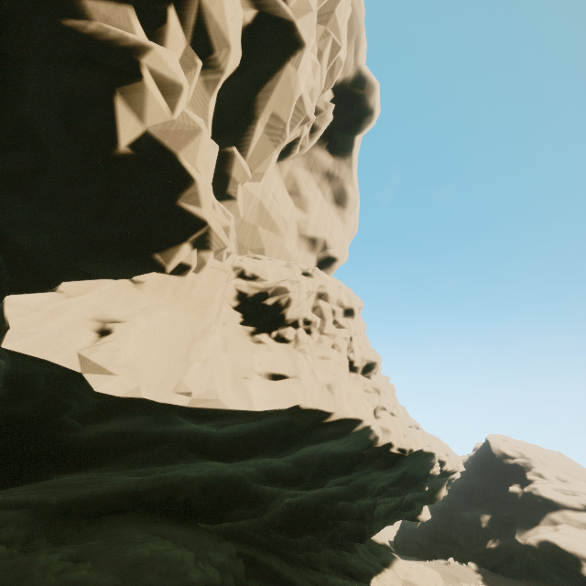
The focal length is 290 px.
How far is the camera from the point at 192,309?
9.73 meters

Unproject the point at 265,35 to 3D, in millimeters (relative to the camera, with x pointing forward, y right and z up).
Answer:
(12016, -1145, 10570)

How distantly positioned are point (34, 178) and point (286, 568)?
21305 millimetres

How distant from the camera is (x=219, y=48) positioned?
1032cm

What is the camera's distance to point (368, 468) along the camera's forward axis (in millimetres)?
12469

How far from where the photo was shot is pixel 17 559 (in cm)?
833

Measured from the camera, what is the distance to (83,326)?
19.5 ft

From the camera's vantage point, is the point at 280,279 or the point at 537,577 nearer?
the point at 280,279

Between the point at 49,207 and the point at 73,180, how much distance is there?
3.69ft

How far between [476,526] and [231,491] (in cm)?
5359

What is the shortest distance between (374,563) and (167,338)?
2570cm

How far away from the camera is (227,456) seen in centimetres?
656

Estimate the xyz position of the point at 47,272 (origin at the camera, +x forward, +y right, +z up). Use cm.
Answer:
(946, -794, 67)

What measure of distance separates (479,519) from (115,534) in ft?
188

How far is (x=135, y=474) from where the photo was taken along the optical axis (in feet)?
24.2

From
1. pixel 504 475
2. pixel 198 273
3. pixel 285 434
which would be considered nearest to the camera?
pixel 285 434

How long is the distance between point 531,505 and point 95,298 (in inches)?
2491

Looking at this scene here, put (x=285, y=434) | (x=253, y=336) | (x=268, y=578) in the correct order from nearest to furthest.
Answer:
(x=285, y=434)
(x=253, y=336)
(x=268, y=578)

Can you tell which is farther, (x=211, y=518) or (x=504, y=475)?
(x=504, y=475)

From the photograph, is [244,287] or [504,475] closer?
[244,287]

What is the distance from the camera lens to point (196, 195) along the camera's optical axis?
9.77 meters

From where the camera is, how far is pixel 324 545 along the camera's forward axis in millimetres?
18922

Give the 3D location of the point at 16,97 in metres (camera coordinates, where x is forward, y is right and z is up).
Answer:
(7.66, -7.24, 5.11)
